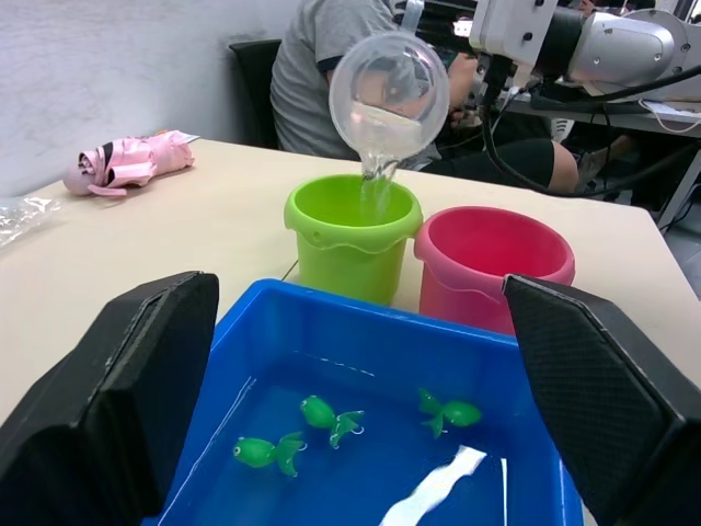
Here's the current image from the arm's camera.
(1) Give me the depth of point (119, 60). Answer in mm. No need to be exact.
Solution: about 681 mm
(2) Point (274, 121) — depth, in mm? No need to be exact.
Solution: about 1036 mm
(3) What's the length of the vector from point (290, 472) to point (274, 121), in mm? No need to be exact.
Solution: about 924 mm
